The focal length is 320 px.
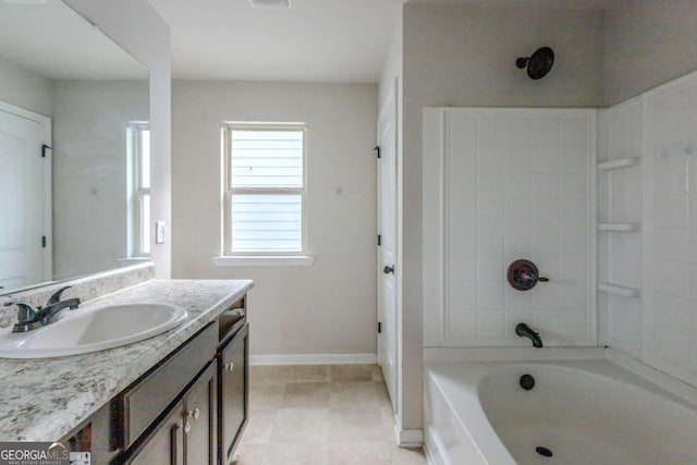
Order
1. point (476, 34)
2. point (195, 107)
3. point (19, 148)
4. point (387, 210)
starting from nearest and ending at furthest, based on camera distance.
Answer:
point (19, 148), point (476, 34), point (387, 210), point (195, 107)

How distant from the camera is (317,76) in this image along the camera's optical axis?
2580 millimetres

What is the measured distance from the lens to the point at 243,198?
2.76 m

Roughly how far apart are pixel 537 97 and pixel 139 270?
235 centimetres

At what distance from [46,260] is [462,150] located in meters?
1.93

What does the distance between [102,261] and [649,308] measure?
258 cm

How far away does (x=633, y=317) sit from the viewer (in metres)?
1.63

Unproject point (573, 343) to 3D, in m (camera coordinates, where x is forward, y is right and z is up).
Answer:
(1.78, 1.26, -0.62)

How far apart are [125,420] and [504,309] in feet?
5.69

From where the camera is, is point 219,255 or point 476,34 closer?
point 476,34

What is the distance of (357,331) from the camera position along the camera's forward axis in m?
2.71

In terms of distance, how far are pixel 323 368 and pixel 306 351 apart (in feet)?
0.69

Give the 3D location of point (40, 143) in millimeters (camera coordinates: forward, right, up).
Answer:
(1152, -1120, 325)

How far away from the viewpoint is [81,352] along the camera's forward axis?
791mm

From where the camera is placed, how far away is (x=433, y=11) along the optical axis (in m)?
1.73

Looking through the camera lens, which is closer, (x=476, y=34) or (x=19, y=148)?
(x=19, y=148)

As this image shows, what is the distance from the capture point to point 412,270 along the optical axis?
175 cm

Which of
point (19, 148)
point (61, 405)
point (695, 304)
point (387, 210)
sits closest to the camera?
point (61, 405)

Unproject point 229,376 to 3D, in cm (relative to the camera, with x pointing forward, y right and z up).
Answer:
(141, -53, -64)

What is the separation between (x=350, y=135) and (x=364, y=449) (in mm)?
2228

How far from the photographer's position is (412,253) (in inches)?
68.7

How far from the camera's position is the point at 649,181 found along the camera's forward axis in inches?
60.2
